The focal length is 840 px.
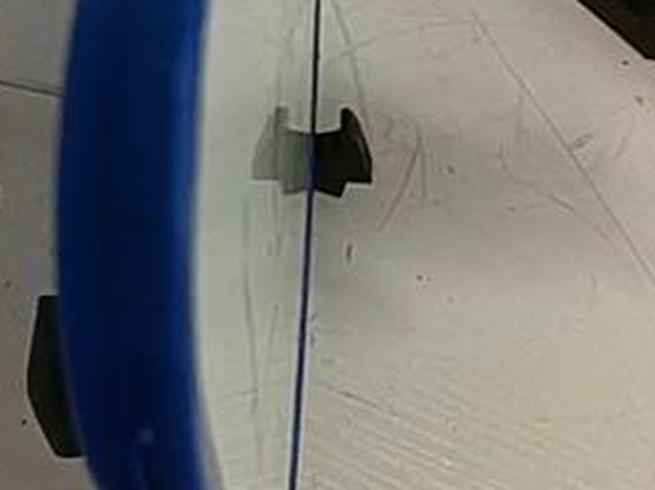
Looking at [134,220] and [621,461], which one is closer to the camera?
[134,220]

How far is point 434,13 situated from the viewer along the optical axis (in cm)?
42.8

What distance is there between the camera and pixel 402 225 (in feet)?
1.106

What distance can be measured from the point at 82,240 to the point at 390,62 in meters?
0.355

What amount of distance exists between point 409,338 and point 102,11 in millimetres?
273

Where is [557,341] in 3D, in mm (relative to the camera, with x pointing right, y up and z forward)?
(94, -41, 335)

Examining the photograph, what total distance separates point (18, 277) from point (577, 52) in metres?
0.340

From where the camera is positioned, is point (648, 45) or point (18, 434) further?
point (18, 434)

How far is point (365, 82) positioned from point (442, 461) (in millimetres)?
176

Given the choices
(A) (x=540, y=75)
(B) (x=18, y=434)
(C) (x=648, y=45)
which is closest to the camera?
(C) (x=648, y=45)

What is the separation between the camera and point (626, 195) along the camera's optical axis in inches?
15.99

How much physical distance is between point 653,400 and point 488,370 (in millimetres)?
84

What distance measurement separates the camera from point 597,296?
359 millimetres

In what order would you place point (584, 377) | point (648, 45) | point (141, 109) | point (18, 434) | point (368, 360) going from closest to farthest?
point (141, 109), point (648, 45), point (18, 434), point (368, 360), point (584, 377)

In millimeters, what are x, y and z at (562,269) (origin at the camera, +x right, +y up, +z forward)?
(103, -12, 360)

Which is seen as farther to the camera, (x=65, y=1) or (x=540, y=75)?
(x=540, y=75)

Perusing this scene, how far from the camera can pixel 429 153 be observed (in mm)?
365

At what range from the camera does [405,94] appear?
38.1cm

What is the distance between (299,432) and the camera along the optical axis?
270 mm

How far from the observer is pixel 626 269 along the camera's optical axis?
14.78 inches

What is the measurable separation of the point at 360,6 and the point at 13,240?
0.220m

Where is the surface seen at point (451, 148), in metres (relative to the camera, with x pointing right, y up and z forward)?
(0.056, 0.042, 0.374)

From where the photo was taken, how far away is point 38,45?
312mm
